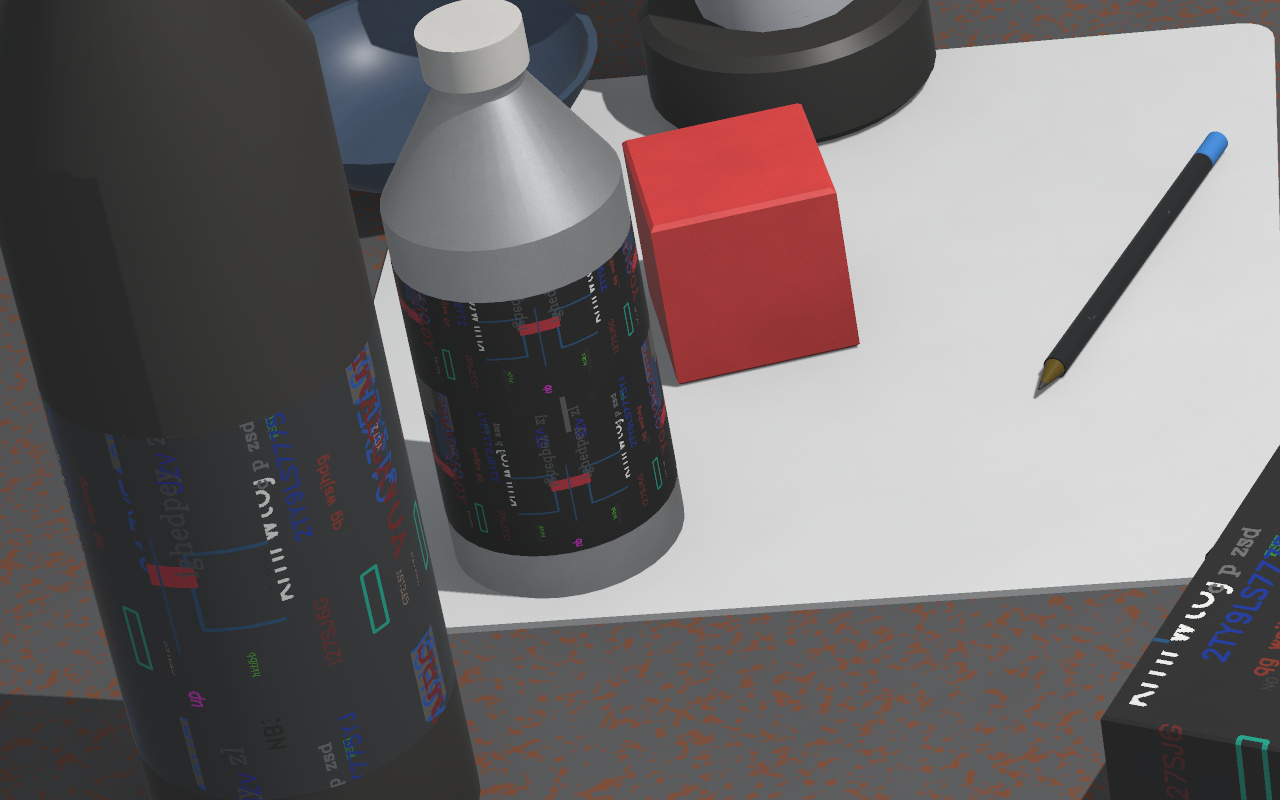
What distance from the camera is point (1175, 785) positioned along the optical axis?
111.9 centimetres

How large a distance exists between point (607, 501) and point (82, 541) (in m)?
0.18

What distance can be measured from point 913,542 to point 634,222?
0.21m

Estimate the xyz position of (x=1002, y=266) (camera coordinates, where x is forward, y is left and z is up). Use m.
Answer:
(1.438, -0.113, 0.042)

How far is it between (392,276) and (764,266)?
154mm

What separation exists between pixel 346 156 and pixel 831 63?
6.75 inches

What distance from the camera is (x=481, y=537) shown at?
132.4cm

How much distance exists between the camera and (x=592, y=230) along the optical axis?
1.27 meters

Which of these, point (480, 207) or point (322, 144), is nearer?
point (322, 144)

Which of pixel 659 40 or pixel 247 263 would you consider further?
pixel 659 40

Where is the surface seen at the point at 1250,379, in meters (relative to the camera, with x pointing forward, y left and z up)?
(1.364, -0.180, 0.006)

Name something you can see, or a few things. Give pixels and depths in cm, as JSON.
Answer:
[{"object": "pen", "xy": [1132, 258], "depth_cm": 141.8}, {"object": "bottle", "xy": [527, 321], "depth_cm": 127.5}]

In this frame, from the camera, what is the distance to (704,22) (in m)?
1.53

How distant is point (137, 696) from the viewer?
3.960 ft

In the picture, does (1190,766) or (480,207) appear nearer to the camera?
(1190,766)

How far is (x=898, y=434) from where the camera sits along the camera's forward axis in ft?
4.49

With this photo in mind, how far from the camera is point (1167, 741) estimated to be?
1112mm

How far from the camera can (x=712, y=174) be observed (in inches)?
55.10
